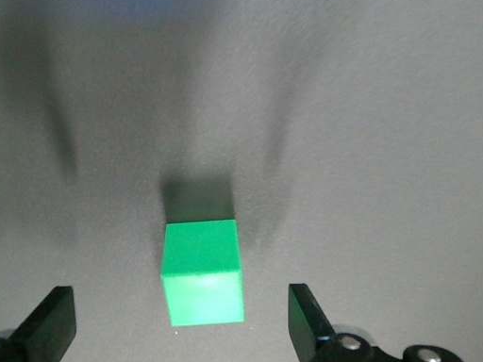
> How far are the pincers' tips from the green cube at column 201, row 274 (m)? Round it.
~0.02 m
